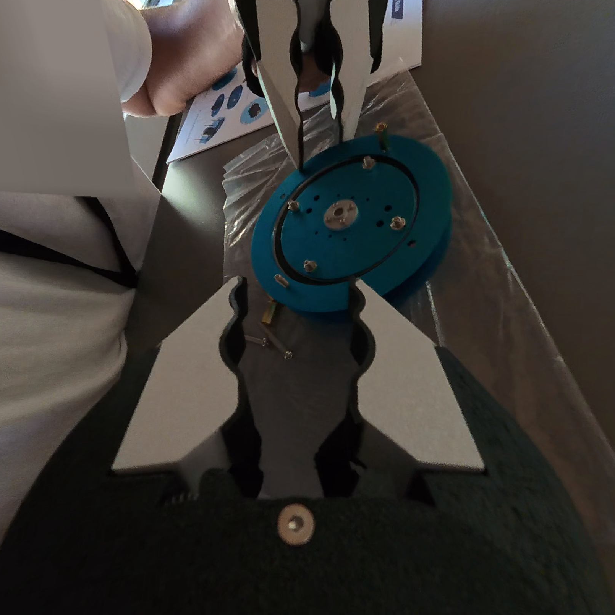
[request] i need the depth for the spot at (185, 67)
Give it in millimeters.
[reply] Roughly 380 mm.
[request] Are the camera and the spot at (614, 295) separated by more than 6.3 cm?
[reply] yep
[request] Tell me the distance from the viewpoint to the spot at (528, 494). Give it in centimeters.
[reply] Around 5.8 cm.
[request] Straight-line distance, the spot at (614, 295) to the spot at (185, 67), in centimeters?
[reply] They're about 47.2 cm apart.
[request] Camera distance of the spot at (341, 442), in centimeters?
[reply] It's roughly 15.1 cm from the lens.
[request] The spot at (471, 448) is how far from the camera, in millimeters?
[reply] About 65 mm.
